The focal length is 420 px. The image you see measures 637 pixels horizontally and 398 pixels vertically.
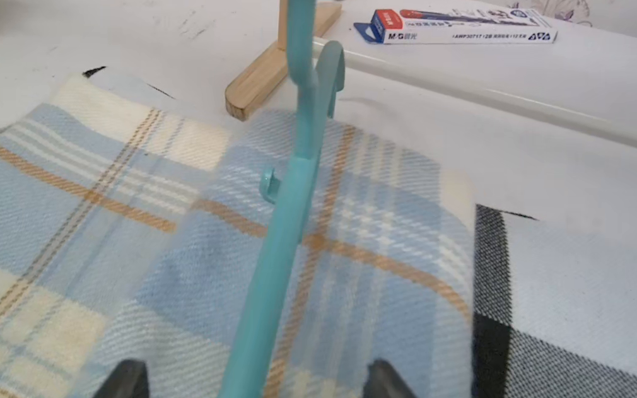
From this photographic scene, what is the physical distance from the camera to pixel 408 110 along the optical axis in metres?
0.377

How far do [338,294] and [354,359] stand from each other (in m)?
0.026

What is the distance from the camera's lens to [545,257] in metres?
0.278

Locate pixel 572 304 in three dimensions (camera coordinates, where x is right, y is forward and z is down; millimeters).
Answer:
(130, 260, 49)

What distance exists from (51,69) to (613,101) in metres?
0.519

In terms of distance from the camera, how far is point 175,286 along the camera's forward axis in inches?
7.51

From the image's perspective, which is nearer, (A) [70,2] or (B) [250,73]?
(B) [250,73]

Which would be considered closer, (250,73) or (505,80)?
(250,73)

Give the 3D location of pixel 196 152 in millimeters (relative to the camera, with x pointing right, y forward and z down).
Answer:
(-82, 270, -29)

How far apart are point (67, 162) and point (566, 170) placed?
352 millimetres

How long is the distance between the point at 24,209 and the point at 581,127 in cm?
41.1

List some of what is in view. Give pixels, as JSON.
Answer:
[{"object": "teal hanger", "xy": [281, 236]}]

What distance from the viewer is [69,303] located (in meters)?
0.196

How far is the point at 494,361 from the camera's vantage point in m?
0.233

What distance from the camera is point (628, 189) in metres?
0.341

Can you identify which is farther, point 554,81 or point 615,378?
point 554,81

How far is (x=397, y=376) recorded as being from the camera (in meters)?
0.093

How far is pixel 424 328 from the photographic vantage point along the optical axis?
201 millimetres
